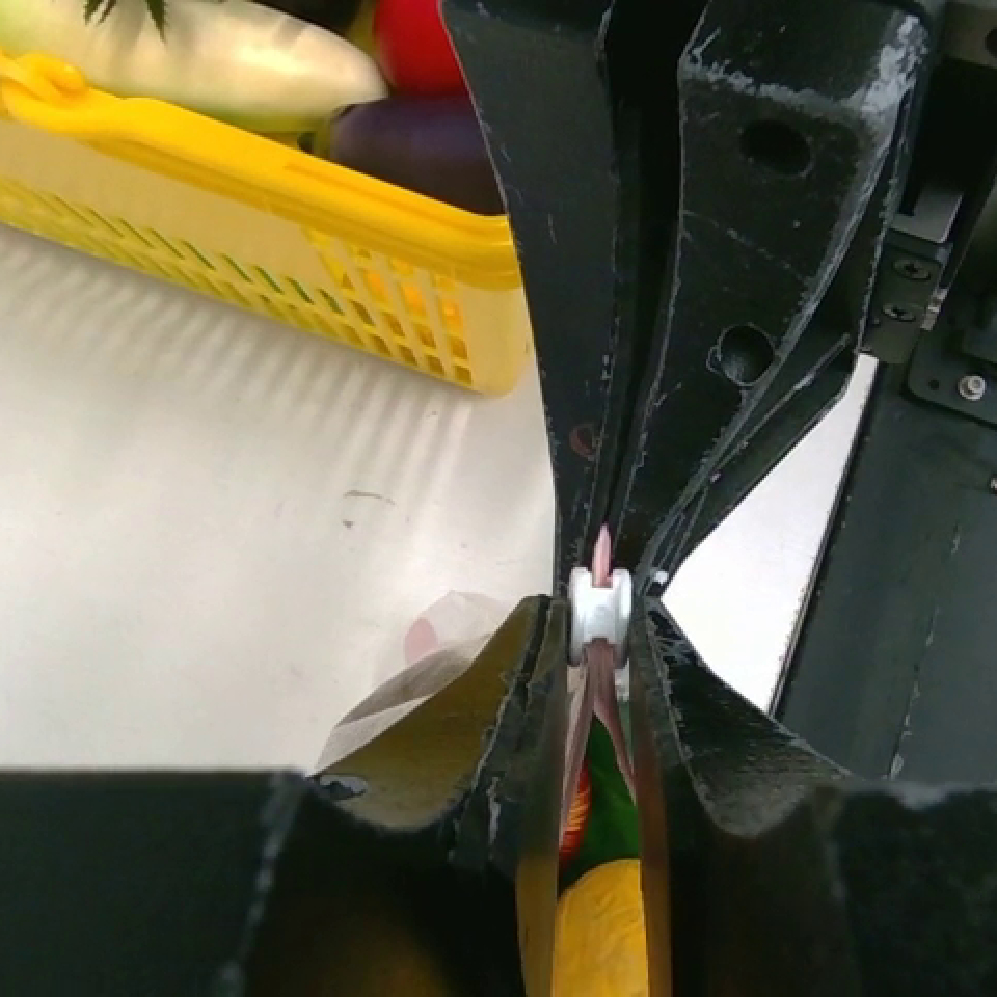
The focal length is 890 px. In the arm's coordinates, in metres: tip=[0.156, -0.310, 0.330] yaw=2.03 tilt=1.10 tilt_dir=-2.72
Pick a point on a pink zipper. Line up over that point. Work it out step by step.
Pink zipper: pixel (603, 553)
Where the gripper would land: (589, 621)
Error right in the picture: about 0.003 m
Error up in the picture: about 0.012 m
Picture right, in the arm's axes = (cos(yaw), sin(yaw)) = (cos(2.03), sin(2.03)) = (-0.443, 0.896)
Picture up, in the arm's axes = (-sin(yaw), cos(yaw)) = (-0.896, -0.443)
Move = error right * picture right + error up * picture up = 0.003 * (-0.443, 0.896) + 0.012 * (-0.896, -0.443) = (-0.012, -0.003) m
New position = tip + move = (0.156, -0.310) + (-0.012, -0.003) = (0.144, -0.313) m
Length of the move = sqrt((-0.012)^2 + (-0.003)^2) = 0.012 m
Lined up before moving (within 0.02 m)? 0.012 < 0.02, so yes
